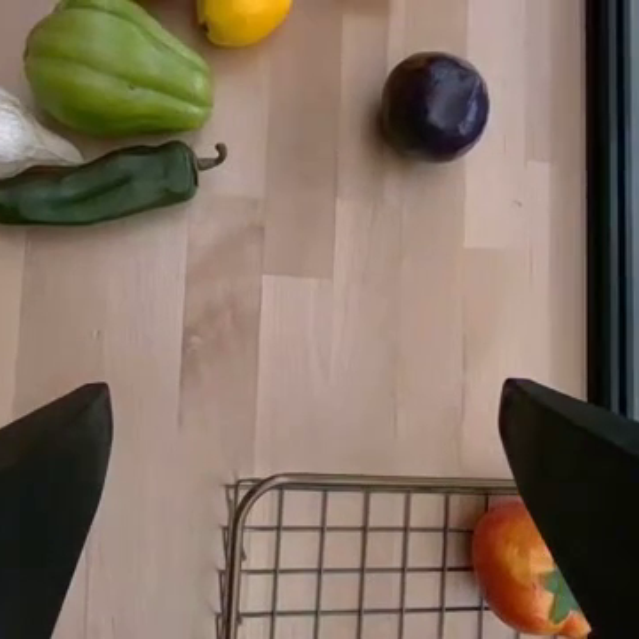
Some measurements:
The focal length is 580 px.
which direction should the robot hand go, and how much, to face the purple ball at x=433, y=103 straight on 0.101 metres to the right and 0.056 metres up.
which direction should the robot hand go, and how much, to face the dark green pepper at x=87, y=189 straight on 0.098 metres to the left and 0.013 metres up.
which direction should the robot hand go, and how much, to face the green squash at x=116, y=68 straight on 0.081 metres to the left and 0.074 metres up.
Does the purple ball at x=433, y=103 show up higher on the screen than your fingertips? Yes.
